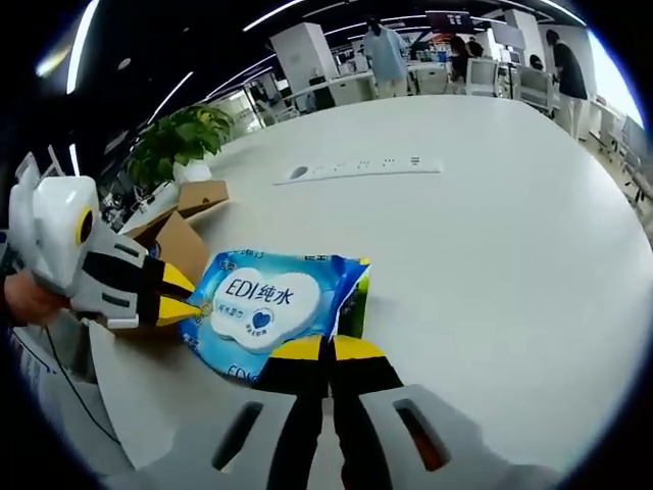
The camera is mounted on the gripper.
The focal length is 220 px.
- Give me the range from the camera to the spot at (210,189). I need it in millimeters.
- Around 332 millimeters
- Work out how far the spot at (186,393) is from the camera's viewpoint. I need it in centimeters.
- Around 14.9 centimeters
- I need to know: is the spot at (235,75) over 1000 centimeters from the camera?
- No
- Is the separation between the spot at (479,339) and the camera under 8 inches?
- Yes
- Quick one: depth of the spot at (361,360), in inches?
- Around 3.2 inches
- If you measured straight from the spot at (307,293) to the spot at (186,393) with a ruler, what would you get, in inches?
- Around 7.3 inches
